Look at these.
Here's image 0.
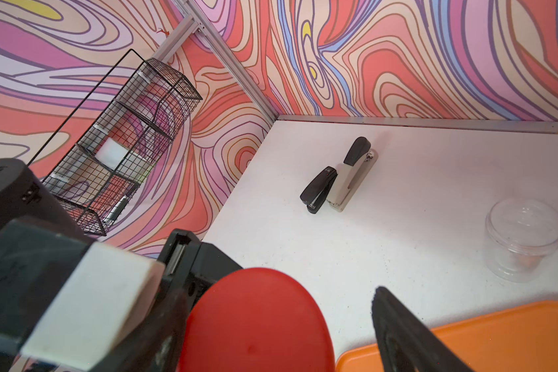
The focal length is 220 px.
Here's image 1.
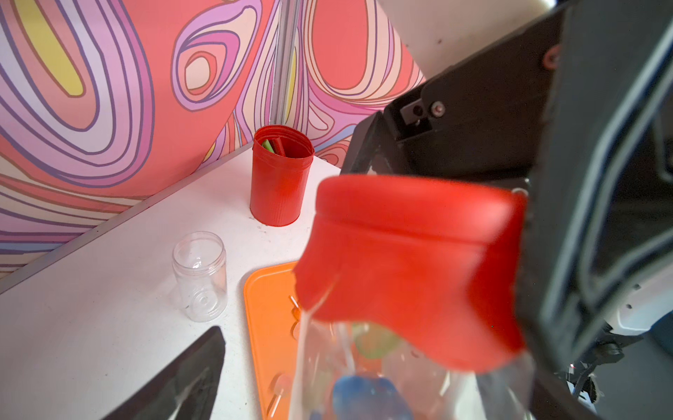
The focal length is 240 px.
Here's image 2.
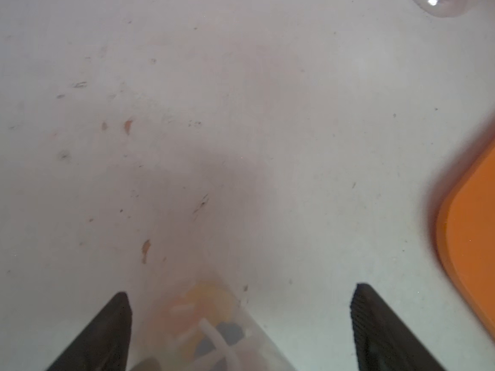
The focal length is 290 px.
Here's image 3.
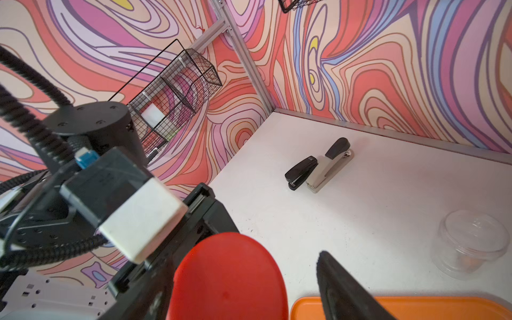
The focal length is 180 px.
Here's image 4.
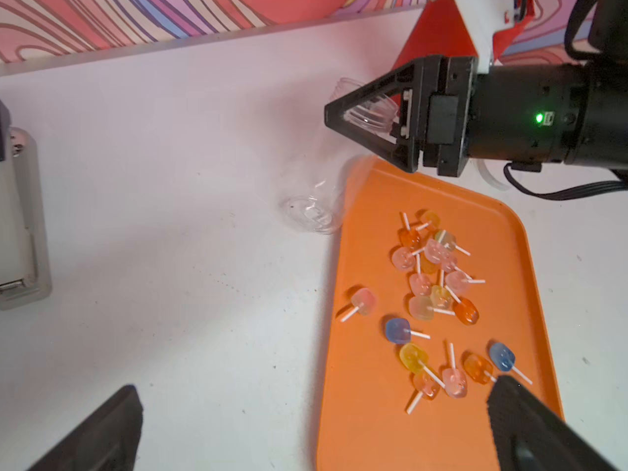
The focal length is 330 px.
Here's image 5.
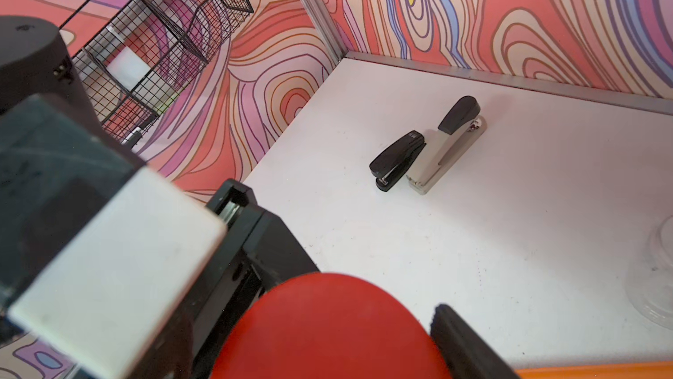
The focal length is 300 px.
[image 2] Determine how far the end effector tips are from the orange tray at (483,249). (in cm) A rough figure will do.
18 cm
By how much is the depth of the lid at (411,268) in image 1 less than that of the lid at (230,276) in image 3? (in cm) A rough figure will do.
5 cm
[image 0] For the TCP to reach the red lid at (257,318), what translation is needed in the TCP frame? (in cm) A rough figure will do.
left 1 cm, down 0 cm, back 0 cm
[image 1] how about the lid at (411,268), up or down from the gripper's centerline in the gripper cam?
up
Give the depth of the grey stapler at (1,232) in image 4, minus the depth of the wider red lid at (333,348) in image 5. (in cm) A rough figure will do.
14 cm
